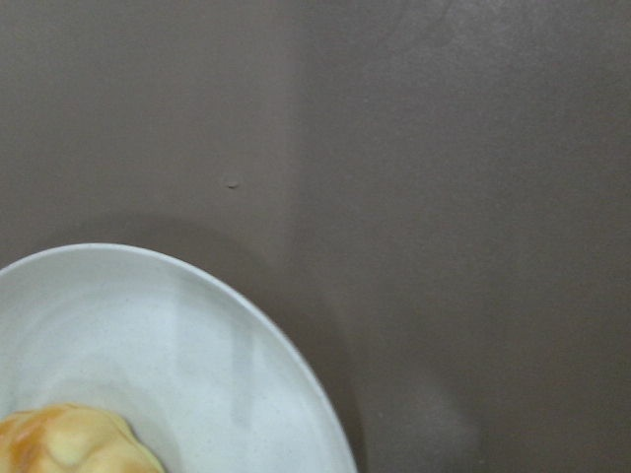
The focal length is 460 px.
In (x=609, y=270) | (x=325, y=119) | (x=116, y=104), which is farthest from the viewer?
(x=116, y=104)

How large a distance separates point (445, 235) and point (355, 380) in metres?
0.064

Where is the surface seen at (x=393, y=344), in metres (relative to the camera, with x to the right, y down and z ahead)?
(0.028, 0.040, 0.168)

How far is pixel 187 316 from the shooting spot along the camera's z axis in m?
0.182

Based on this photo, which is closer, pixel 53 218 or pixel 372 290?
pixel 372 290

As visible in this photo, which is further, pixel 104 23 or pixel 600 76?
pixel 104 23

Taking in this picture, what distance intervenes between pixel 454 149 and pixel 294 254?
71 millimetres

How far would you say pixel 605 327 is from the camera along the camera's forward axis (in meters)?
0.150

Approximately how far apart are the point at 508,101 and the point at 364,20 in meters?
0.061

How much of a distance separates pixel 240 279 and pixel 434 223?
7.8 centimetres

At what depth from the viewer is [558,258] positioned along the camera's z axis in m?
0.154

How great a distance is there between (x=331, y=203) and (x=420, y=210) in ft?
0.108

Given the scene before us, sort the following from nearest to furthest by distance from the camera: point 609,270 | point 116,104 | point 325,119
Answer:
point 609,270, point 325,119, point 116,104

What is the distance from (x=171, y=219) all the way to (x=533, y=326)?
145 millimetres

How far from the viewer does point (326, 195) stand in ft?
0.570

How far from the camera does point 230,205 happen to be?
0.603 ft

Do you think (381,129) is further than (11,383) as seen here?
No

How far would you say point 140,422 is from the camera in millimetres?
190

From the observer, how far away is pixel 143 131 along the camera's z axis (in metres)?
0.194

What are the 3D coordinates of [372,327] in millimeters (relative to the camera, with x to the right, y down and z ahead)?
(21, 34, 170)

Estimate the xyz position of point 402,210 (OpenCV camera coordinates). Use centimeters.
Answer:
(3.1, -0.9, 16.7)

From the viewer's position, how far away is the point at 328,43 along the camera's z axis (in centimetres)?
17.3

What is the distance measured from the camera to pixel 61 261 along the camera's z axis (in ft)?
0.604
